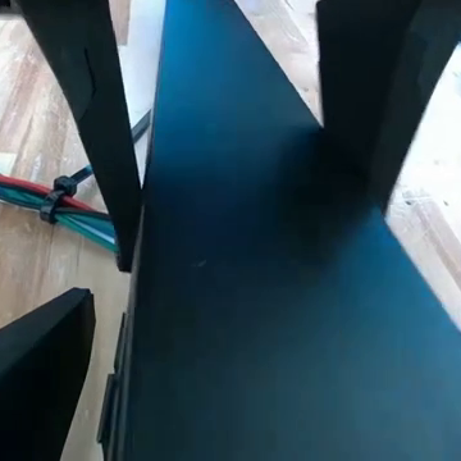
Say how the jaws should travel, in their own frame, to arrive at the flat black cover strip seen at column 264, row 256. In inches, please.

0.2 inches right / 1.1 inches up / 1.3 inches back

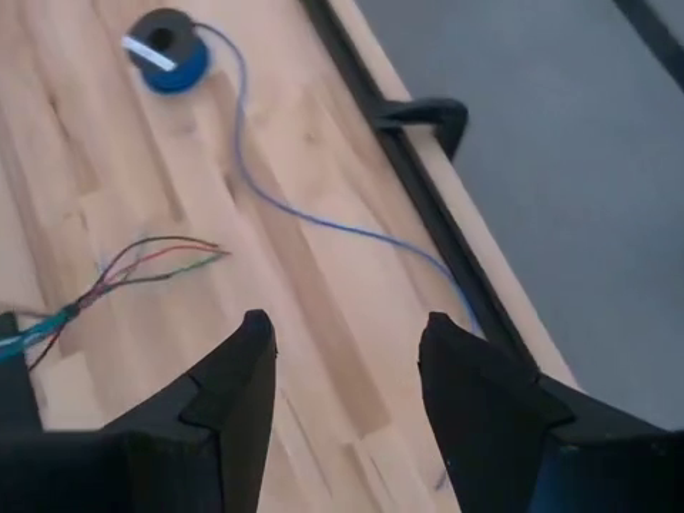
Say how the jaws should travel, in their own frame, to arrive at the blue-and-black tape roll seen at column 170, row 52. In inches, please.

5.3 inches left / 3.3 inches up / 14.0 inches forward

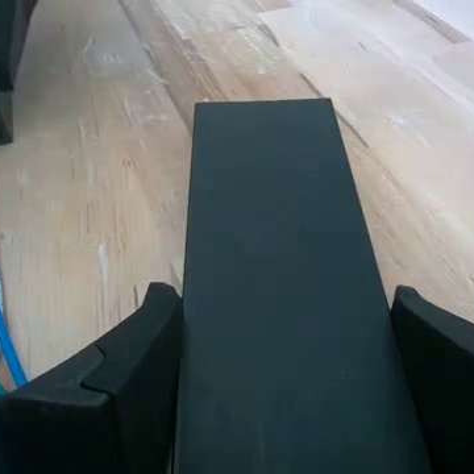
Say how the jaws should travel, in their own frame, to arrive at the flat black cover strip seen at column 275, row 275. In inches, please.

0.2 inches left / 0.5 inches up / 0.2 inches back

